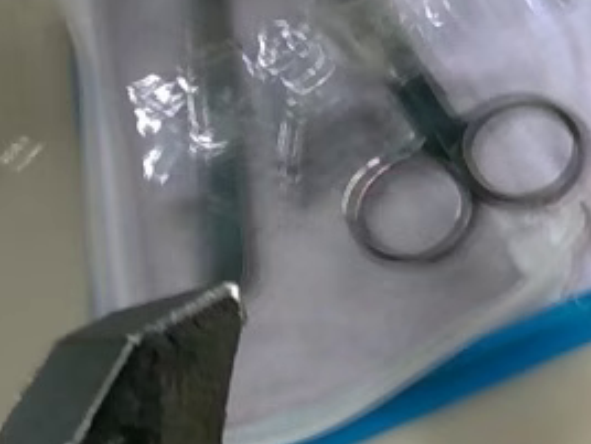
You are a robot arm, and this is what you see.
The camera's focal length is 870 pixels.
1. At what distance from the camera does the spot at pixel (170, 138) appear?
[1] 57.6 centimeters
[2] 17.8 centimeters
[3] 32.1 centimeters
2
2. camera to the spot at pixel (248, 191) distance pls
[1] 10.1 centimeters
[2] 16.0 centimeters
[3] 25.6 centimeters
2
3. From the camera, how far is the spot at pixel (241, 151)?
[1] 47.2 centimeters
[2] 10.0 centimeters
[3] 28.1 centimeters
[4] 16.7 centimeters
4
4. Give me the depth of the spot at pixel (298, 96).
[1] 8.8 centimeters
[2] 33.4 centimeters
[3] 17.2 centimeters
3
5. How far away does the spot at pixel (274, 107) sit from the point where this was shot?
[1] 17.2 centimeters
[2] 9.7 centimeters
1
